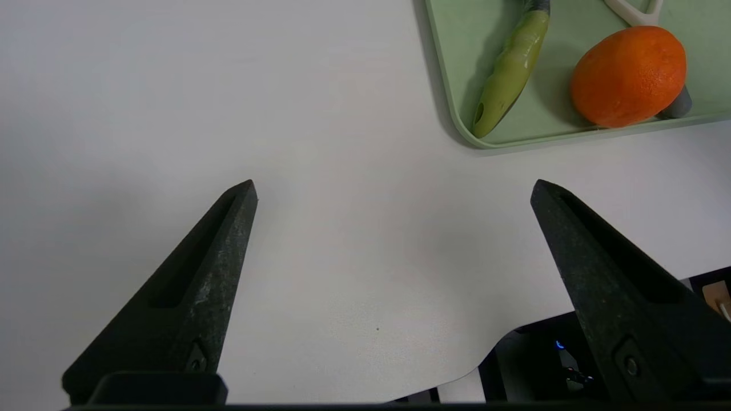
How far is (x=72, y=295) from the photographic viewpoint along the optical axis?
229mm

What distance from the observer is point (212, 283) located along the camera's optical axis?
8.7cm

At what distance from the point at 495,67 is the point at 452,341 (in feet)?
0.712

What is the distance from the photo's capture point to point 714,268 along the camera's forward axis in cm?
33.8

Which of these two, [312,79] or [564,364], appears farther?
[564,364]

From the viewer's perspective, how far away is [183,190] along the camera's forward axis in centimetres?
25.0

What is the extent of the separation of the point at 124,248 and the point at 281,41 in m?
0.183

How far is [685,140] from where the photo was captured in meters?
0.352

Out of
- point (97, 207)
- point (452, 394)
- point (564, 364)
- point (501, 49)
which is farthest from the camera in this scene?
point (564, 364)

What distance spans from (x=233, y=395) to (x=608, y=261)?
237 mm

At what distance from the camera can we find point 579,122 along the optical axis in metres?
0.327

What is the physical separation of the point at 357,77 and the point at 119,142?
0.174 meters

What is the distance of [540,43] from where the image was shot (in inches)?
11.59

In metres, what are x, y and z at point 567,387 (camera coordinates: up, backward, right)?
(-0.209, -0.413, 0.233)

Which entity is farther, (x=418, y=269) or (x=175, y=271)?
(x=418, y=269)

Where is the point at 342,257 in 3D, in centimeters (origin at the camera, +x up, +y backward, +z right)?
(-4.0, -26.7, -1.4)

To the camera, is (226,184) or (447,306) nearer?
(226,184)

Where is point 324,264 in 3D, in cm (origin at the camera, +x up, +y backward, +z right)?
(-4.4, -26.4, -2.7)

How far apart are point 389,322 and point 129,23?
282mm

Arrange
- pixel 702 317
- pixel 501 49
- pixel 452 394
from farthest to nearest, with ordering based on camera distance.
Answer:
pixel 501 49, pixel 452 394, pixel 702 317

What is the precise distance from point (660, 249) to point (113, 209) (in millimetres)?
444

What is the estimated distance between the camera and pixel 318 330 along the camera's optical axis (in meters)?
0.257

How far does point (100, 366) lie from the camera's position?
0.209 feet
